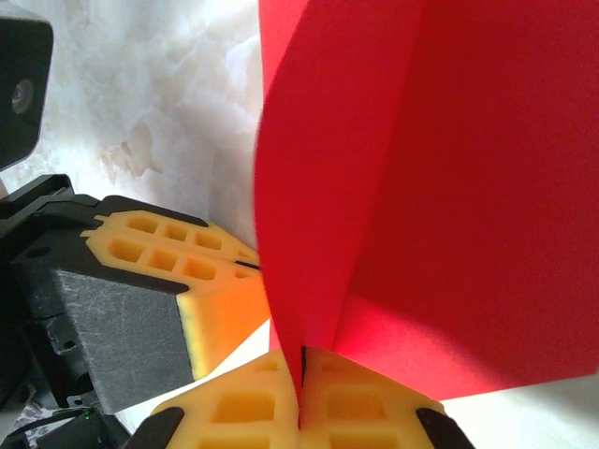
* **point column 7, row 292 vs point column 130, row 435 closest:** point column 7, row 292
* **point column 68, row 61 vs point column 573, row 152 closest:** point column 573, row 152
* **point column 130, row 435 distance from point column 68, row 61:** 36.6 centimeters
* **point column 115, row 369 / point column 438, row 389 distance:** 9.6 centimeters
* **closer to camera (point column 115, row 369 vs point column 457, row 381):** point column 457, row 381
